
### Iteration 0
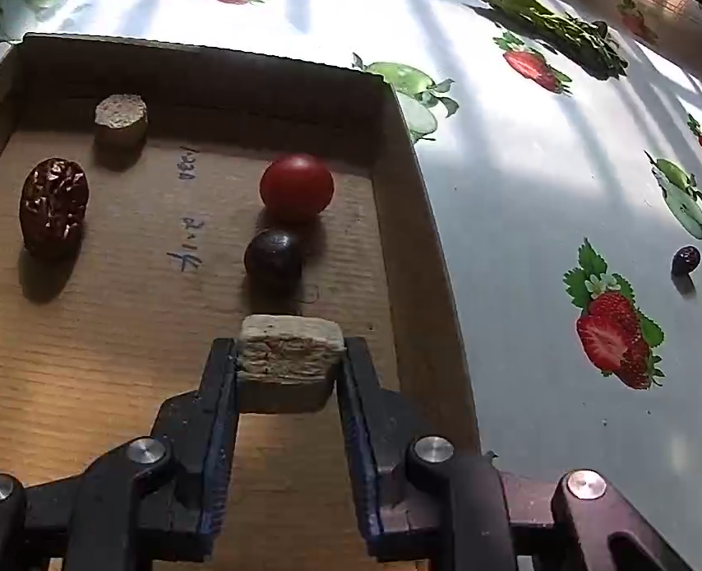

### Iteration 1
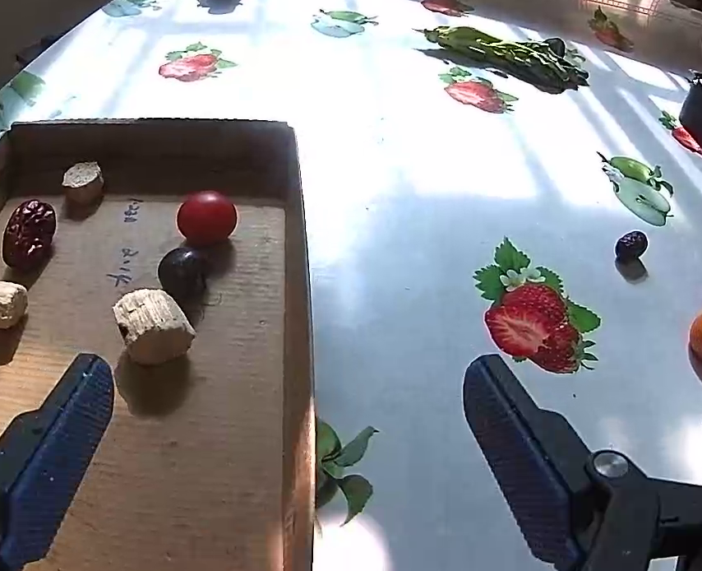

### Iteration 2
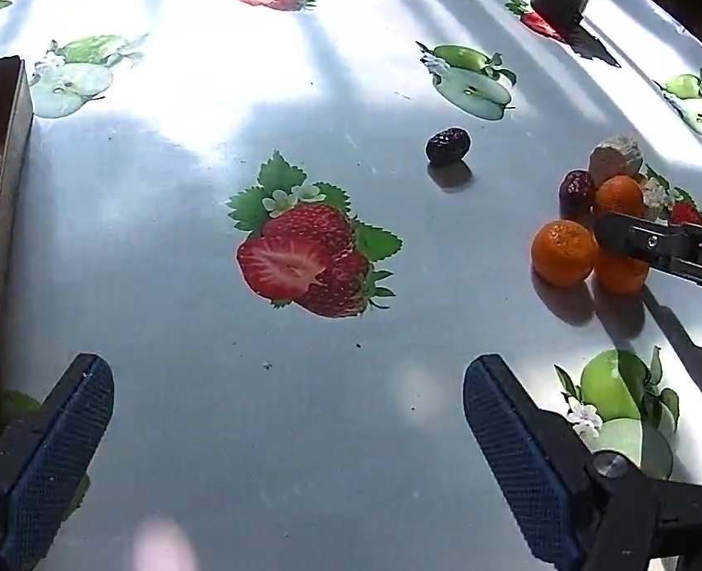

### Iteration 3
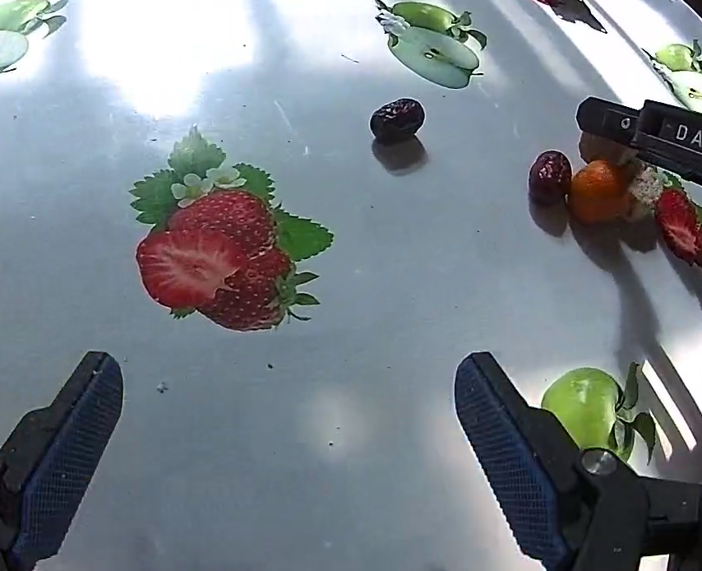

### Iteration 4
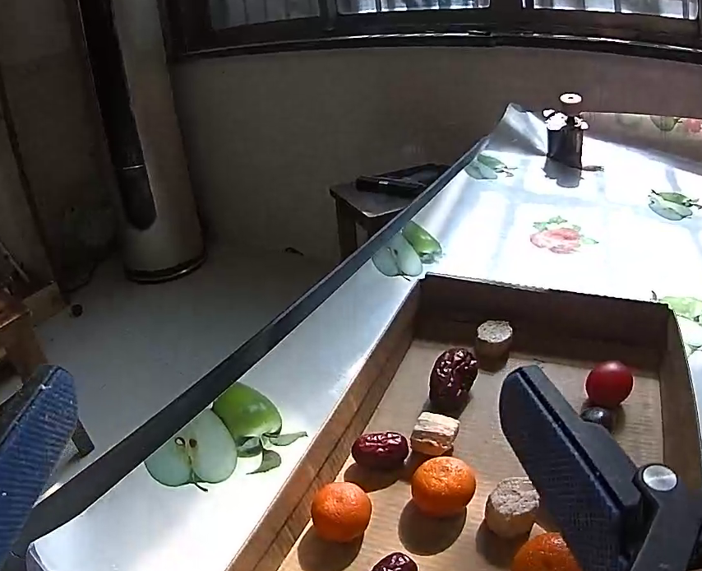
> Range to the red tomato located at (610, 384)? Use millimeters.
Roughly 282 mm.
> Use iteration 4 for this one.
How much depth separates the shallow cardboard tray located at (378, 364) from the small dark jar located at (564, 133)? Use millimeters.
My estimate is 321 mm.
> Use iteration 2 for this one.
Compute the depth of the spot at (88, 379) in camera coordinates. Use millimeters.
Approximately 100 mm.
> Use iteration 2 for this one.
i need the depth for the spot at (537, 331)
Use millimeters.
Depth: 220 mm.
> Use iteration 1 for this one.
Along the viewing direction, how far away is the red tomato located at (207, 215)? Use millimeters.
Estimated at 254 mm.
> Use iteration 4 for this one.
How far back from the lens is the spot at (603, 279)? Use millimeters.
About 417 mm.
